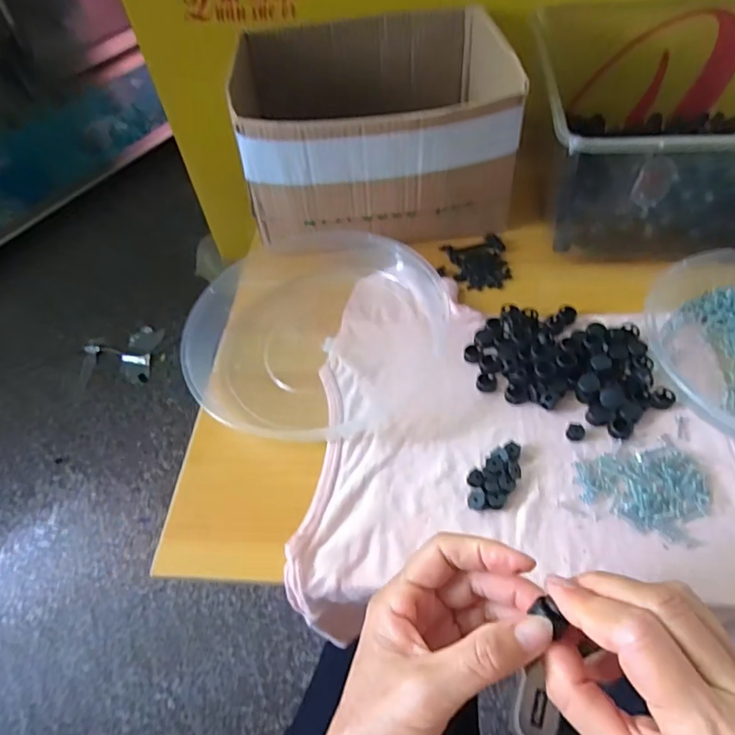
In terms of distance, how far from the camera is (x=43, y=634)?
83.4 cm

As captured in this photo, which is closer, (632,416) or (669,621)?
(669,621)

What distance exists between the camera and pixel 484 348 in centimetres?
45.4

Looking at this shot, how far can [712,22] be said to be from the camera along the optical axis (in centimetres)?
58.0

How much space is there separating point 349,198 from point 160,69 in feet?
1.211

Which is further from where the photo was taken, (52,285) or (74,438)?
(52,285)

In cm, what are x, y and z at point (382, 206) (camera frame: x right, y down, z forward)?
(1.5, -16.0, 50.8)

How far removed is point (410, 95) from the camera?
637mm

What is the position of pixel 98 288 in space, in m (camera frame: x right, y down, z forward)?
(-0.679, -0.199, 1.284)

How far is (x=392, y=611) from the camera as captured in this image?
0.819 ft

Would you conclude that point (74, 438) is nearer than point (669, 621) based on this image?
No

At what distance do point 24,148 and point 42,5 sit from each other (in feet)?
1.105

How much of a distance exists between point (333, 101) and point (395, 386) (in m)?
0.405

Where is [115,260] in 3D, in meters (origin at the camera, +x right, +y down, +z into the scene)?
(-0.648, -0.276, 1.311)

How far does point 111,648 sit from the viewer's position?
81.8 cm

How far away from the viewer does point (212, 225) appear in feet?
2.739

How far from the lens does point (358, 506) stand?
38.1 cm

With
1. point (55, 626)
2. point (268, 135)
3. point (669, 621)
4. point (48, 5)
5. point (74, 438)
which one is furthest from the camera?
point (48, 5)

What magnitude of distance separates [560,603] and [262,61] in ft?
2.005

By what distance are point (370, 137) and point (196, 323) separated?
0.746ft

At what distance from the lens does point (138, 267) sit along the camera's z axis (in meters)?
1.291

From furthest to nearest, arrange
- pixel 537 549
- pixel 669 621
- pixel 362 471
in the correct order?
pixel 362 471, pixel 537 549, pixel 669 621

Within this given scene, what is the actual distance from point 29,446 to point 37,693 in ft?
1.571
